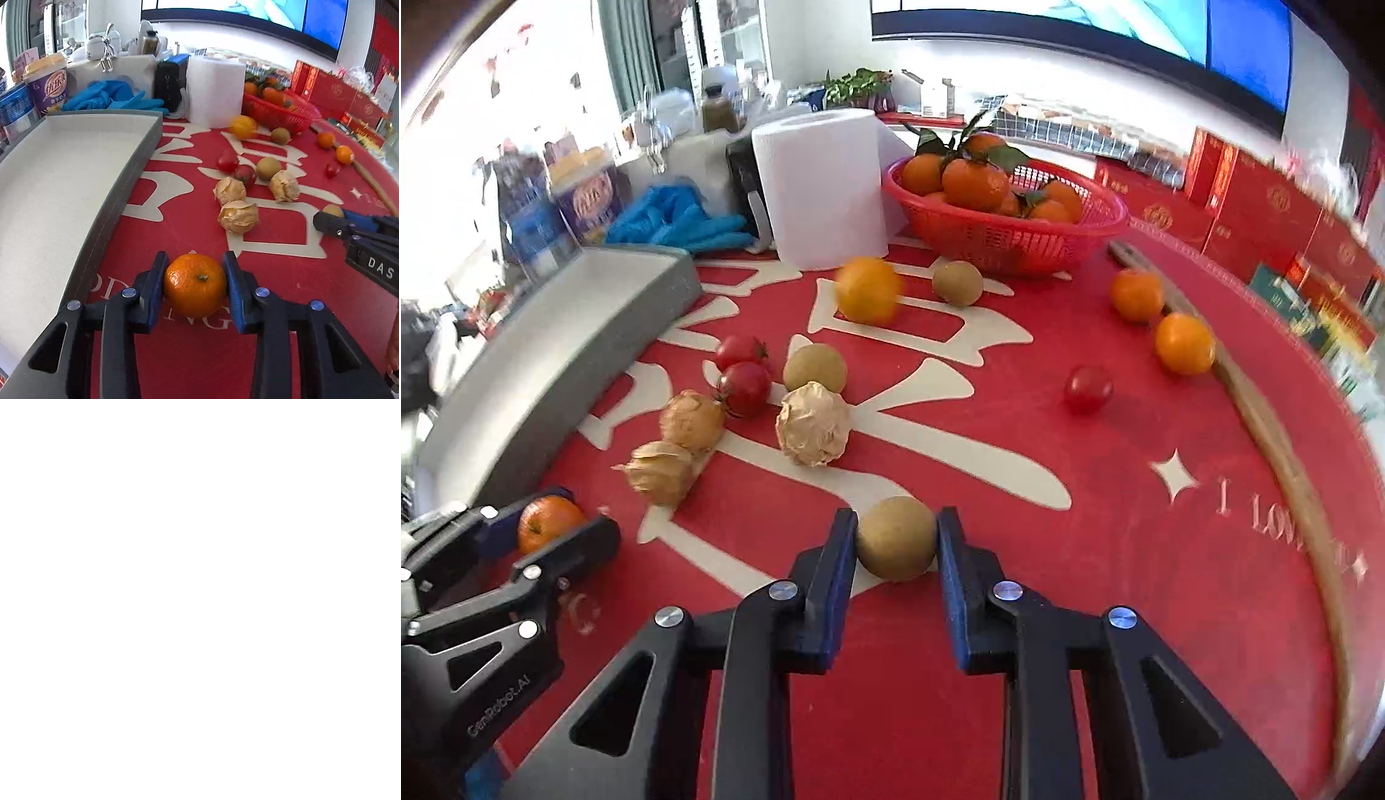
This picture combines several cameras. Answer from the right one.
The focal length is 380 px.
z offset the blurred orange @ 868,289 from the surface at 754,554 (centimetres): 5.4
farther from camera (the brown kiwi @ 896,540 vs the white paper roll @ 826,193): white paper roll
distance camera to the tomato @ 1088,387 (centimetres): 14.7
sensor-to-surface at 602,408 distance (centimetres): 17.0
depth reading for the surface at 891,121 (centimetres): 128.5
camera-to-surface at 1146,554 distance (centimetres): 11.6
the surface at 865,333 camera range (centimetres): 19.3
